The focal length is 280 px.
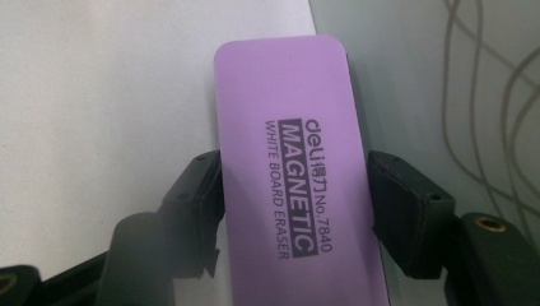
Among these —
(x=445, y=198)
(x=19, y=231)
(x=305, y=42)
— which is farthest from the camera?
(x=19, y=231)

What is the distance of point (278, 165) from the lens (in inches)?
3.16

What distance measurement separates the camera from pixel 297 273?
75mm

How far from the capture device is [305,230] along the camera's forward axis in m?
0.077

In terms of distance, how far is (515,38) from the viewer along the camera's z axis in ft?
0.219

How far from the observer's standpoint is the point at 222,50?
88 mm

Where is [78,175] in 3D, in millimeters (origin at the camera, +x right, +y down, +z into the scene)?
(-80, 9, 115)

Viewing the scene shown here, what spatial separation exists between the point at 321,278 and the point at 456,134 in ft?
0.187

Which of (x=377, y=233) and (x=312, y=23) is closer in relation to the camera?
(x=377, y=233)

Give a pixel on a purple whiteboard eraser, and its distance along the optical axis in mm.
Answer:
(280,109), 84 mm

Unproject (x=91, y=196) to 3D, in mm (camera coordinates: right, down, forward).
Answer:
(-74, 18, 114)

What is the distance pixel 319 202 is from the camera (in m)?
0.079

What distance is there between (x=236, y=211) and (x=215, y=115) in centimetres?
5.8

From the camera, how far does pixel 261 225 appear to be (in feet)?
0.254

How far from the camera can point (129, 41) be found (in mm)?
128

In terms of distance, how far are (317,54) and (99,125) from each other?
97 millimetres

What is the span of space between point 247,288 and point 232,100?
0.054 metres

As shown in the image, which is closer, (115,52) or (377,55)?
(377,55)
